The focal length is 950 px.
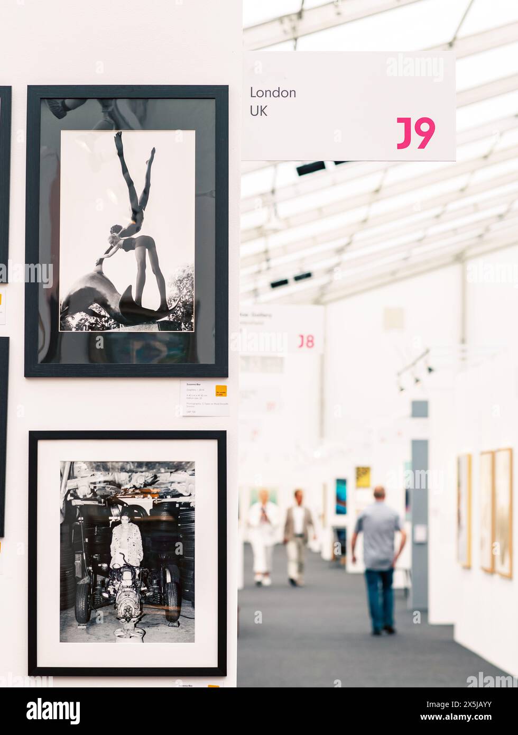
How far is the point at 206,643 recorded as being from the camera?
2.46 metres

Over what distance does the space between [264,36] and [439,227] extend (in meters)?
11.9

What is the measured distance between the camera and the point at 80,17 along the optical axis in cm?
257

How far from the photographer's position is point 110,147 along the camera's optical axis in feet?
8.36

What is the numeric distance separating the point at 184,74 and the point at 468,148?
12279mm

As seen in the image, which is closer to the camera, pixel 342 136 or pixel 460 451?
pixel 342 136

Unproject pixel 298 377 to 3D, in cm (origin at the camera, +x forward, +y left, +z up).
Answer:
(2830, -119, -31)

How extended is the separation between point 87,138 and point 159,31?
348 millimetres

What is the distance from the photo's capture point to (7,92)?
2531 millimetres

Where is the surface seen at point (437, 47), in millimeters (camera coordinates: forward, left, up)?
(10297, -1948, 3479)

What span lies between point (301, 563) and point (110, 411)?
14.5m

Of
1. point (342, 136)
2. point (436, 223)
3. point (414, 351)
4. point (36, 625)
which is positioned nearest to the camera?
point (36, 625)

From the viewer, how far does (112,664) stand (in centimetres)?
246

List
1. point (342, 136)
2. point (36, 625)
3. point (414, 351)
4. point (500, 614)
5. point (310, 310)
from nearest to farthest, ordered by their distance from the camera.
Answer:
1. point (36, 625)
2. point (342, 136)
3. point (500, 614)
4. point (310, 310)
5. point (414, 351)

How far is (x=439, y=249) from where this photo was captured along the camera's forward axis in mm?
22922

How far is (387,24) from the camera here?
30.4 ft

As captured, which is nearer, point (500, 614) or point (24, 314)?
point (24, 314)

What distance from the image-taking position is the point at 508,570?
26.5ft

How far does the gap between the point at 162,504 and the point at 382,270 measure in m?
21.5

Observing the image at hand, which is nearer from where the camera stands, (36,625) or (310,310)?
(36,625)

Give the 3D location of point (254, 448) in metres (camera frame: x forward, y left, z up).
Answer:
(19.77, 0.09, -1.68)

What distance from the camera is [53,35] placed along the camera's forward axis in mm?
2568

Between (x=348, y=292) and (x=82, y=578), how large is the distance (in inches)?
925
